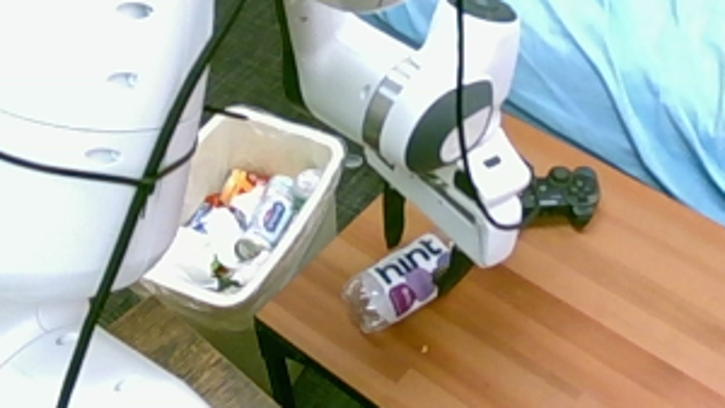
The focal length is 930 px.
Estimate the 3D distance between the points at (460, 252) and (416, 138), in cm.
22.6
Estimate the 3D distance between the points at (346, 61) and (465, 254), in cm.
26.8
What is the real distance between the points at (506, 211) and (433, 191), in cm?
8.9
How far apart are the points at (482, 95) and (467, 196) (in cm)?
13.5
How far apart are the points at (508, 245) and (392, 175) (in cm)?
15.5
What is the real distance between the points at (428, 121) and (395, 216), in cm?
28.6
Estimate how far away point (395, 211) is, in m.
1.04
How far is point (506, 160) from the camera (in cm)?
90.8
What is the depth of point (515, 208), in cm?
91.4
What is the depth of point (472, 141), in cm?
82.5
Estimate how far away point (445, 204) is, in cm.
95.1
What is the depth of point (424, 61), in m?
0.80
